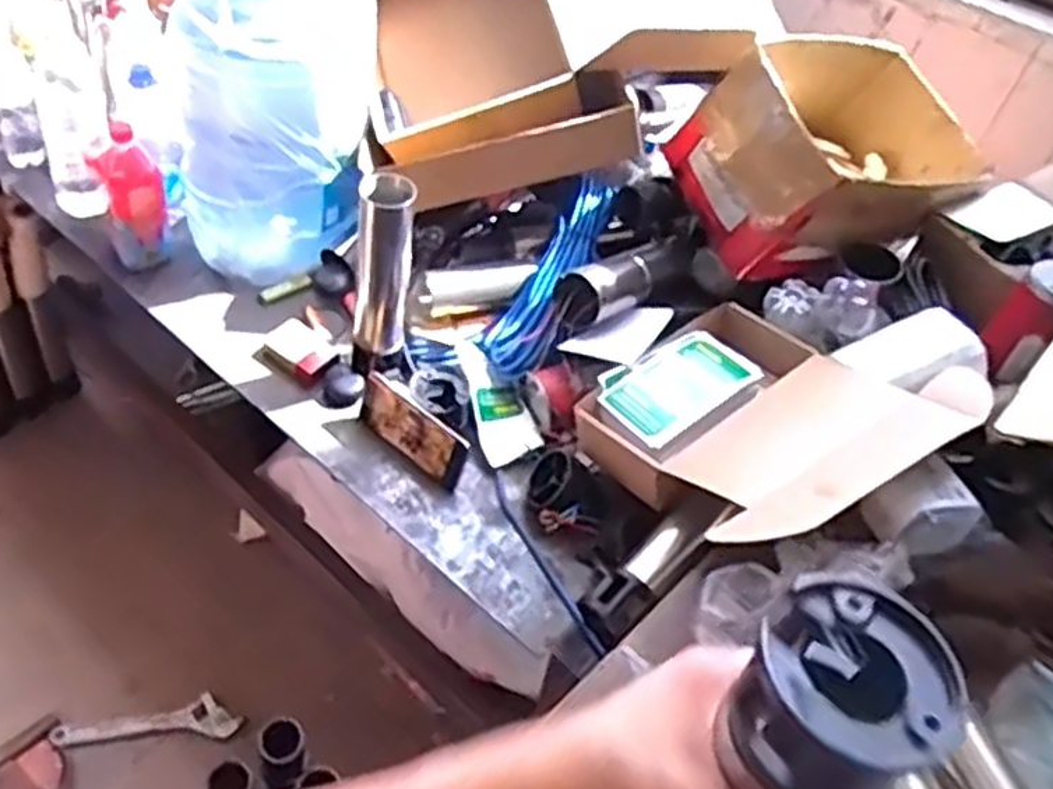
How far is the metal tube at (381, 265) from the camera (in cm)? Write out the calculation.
Edge pixels: (391, 170), (380, 358)
Real size parallel to the image plane ≈ 23.1 cm
Size in the image = √((391 − 380)² + (358 − 170)²) = 188 px
Focal length ≈ 950 px
Depth = focal length × real size / size in the image = 950 × 23.1 / 188 = 116.7 cm
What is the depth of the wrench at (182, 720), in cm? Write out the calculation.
Edge pixels: (50, 731), (246, 721)
Real size parallel to the image plane ≈ 30.7 cm
Size in the image = √((246 − 50)² + (731 − 721)²) = 196 px
Depth = focal length × real size / size in the image = 950 × 30.7 / 196 = 148.8 cm
